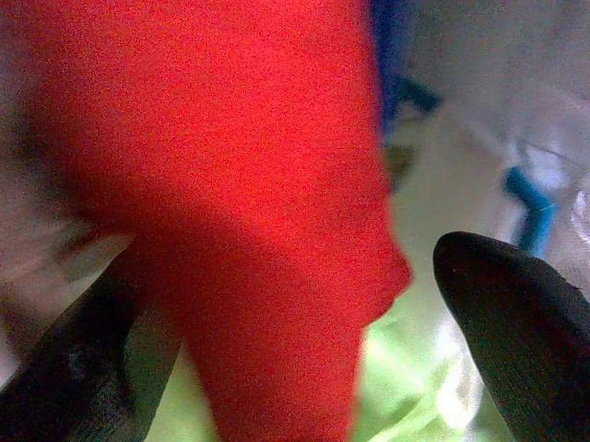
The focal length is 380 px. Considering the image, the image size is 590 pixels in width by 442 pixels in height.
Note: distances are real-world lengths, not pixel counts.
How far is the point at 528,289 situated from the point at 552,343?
0.011 metres

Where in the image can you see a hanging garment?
[268,222]

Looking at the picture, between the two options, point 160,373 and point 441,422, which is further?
point 441,422

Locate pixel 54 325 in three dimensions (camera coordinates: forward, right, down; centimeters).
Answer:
(6.2, -4.1, 1.8)

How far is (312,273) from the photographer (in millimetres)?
65

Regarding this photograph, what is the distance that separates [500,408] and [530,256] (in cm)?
3.1

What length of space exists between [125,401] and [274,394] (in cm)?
2.5

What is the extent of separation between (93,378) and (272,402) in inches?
1.10

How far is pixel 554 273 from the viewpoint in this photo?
7.0cm

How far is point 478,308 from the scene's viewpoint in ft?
0.267

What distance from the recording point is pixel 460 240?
92 millimetres

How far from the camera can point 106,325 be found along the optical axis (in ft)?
0.202

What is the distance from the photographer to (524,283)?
0.069m

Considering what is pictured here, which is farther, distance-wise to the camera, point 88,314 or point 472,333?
point 472,333

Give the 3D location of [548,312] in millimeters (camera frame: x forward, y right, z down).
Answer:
(63, 42, 16)

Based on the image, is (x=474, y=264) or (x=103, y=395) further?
(x=474, y=264)

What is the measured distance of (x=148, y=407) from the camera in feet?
0.236

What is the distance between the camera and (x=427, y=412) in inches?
9.25
